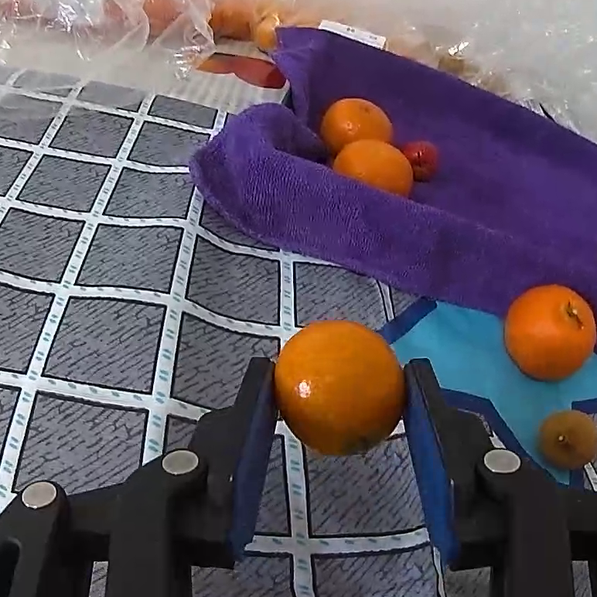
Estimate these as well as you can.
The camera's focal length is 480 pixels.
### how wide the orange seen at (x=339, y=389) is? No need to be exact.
3 cm

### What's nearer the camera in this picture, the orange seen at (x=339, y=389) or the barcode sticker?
the orange

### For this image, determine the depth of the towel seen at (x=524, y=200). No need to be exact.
30 cm

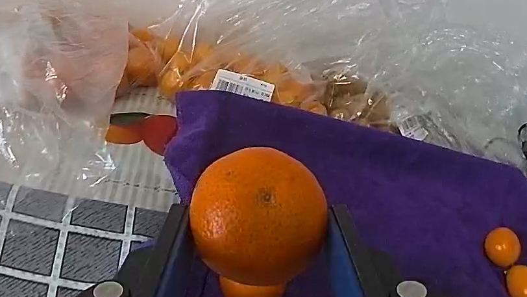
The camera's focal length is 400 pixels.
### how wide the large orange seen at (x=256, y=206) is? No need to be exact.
4 cm

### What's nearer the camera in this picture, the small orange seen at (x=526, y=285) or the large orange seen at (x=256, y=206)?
the large orange

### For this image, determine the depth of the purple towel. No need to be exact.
33 cm

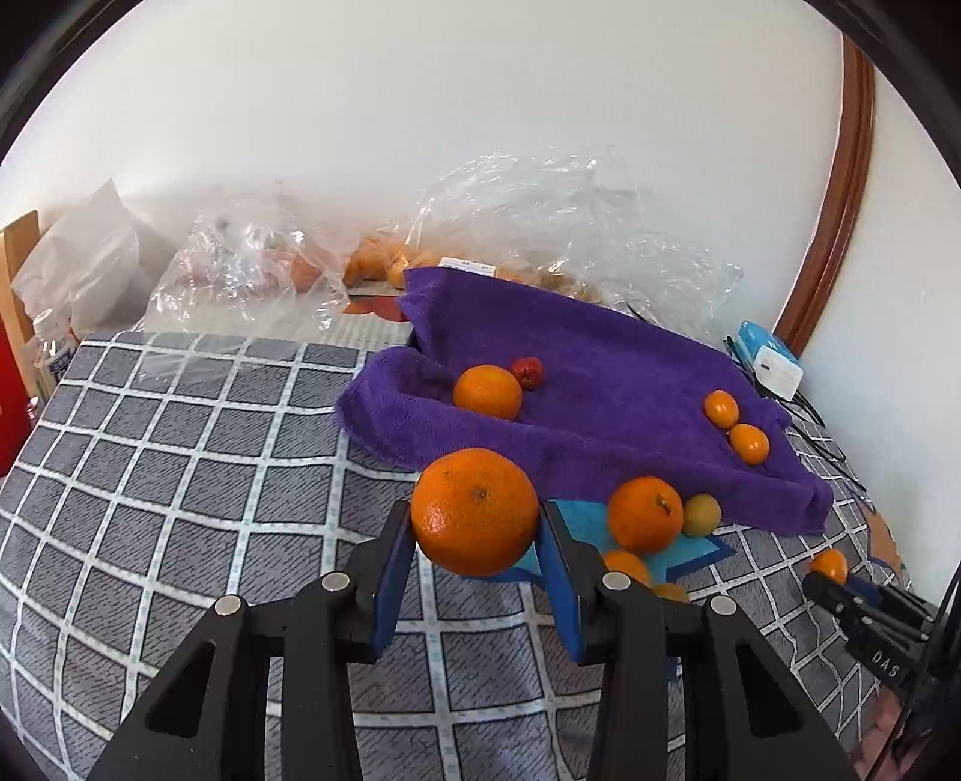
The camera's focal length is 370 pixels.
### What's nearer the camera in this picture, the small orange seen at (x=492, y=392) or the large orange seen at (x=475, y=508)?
the large orange

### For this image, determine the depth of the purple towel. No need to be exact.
26 cm

